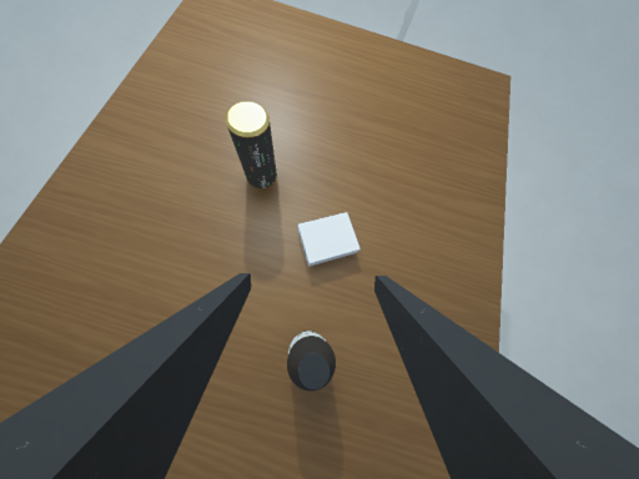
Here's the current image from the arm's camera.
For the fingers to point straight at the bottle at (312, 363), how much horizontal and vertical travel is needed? left: 0.002 m and down: 0.123 m
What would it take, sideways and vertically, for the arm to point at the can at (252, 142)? left: 0.077 m and up: 0.093 m
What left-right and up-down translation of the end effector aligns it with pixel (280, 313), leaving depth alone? left: 0.052 m and down: 0.147 m
